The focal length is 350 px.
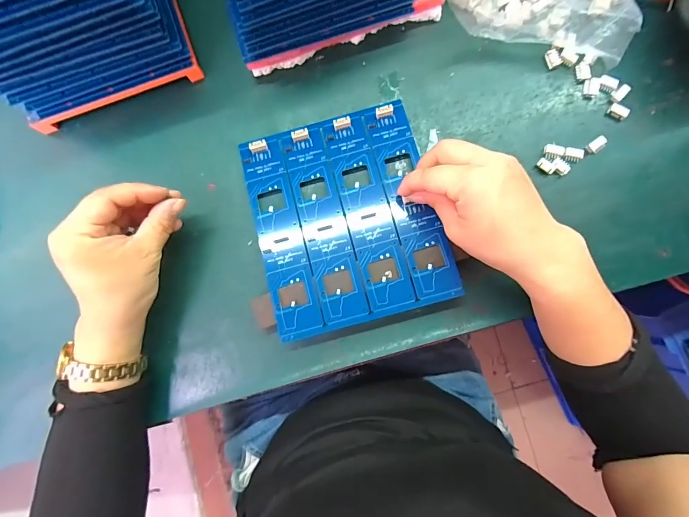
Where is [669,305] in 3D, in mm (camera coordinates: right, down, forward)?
(552, 79, 587)

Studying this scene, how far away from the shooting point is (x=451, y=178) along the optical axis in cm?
23.9

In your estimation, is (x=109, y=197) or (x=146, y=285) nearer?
(x=109, y=197)

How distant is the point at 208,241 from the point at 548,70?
1.176 feet

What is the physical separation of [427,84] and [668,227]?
9.96 inches

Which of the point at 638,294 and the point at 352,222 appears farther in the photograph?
the point at 638,294

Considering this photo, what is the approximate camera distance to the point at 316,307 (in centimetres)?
29.8

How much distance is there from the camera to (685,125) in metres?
0.32

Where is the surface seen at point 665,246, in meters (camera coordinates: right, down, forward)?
(0.286, -0.010, 0.307)

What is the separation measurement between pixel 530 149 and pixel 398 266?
0.551 feet

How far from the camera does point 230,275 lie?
0.32 meters

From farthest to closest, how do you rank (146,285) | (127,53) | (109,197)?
1. (127,53)
2. (146,285)
3. (109,197)

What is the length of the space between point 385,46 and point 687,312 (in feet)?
2.18

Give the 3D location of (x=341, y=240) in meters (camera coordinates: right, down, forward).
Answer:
(-0.003, -0.015, 0.307)

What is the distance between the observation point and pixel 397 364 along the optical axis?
16.74 inches

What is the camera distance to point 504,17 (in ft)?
1.07

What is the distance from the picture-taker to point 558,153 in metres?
0.32

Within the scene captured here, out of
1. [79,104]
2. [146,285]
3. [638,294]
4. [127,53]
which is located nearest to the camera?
[146,285]

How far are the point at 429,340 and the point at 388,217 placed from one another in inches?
4.52

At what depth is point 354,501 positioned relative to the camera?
0.20 meters

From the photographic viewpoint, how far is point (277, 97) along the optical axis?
0.34 metres

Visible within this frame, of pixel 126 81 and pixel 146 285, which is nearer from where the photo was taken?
pixel 146 285

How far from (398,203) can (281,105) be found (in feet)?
0.49
